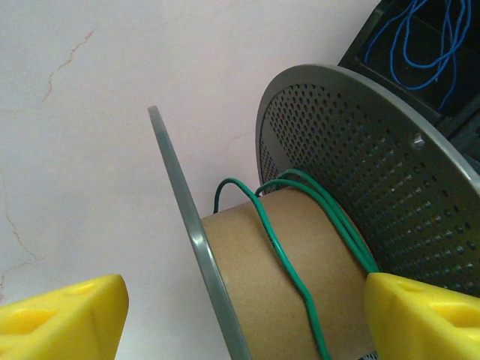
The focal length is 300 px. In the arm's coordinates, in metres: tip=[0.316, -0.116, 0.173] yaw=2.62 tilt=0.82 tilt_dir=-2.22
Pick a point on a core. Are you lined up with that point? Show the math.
Core: at (247, 285)
Where the gripper would land if lowered vertically: (240, 289)
Offset right in the picture ≈ 0.003 m
Offset up in the picture ≈ 0.001 m
Picture right, in the arm's axes = (cos(yaw), sin(yaw)) = (cos(2.62), sin(2.62)) = (-0.867, 0.498)
Picture up, in the arm's axes = (-sin(yaw), cos(yaw)) = (-0.498, -0.867)
Move = offset right × picture right + offset up × picture up = 0.003 × (-0.867, 0.498) + 0.001 × (-0.498, -0.867) = (-0.003, 0.001) m
New position = tip + move = (0.316, -0.116) + (-0.003, 0.001) = (0.313, -0.115) m
Length of the move = √((-0.003)² + 0.001²) = 0.003 m
Lined up (within 0.02 m)? 0.003 < 0.02, so yes
